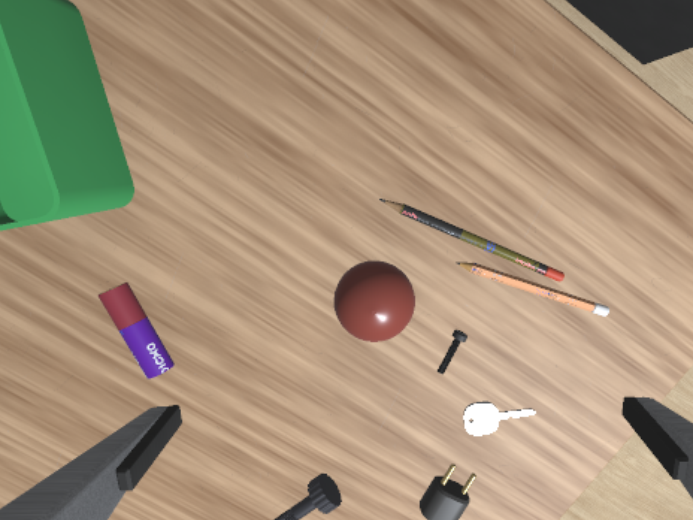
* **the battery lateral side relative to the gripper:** Left
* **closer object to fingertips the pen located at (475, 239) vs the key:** The pen
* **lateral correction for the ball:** 0.016 m left
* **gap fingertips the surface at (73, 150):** 0.293 m
